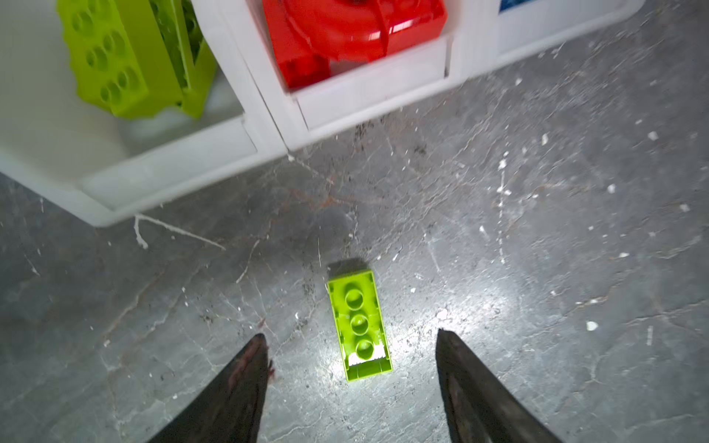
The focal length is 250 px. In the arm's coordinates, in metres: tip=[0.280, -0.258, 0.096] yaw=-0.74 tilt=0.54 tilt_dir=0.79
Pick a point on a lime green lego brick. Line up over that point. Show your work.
Lime green lego brick: at (353, 289)
Where the gripper would land: (348, 300)
Offset right in the image: about 0.003 m
Offset up in the image: about 0.007 m
Image right, in the arm's axes = (cos(yaw), sin(yaw)) = (cos(-0.74), sin(-0.74)) = (0.738, -0.674)
Image up, in the arm's axes = (-sin(yaw), cos(yaw)) = (0.674, 0.738)
Move = offset right * image right + offset up * image up = 0.003 * (0.738, -0.674) + 0.007 * (0.674, 0.738) = (0.007, 0.003) m
New position = tip + move = (0.280, -0.258) + (0.007, 0.003) = (0.287, -0.255) m
Length of the move = sqrt(0.007^2 + 0.003^2) = 0.008 m
Lined up before moving (within 0.02 m)? 0.008 < 0.02, so yes
